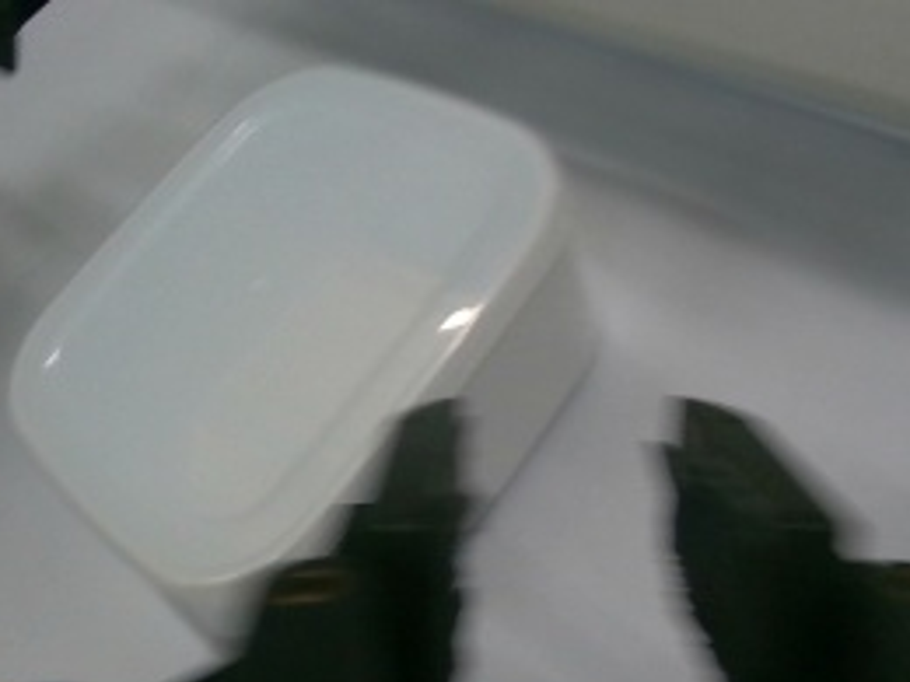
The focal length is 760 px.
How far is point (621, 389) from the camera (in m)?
0.203
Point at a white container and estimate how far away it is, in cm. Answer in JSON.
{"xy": [330, 285], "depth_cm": 16.5}
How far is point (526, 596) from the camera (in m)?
0.187
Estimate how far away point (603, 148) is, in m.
0.244
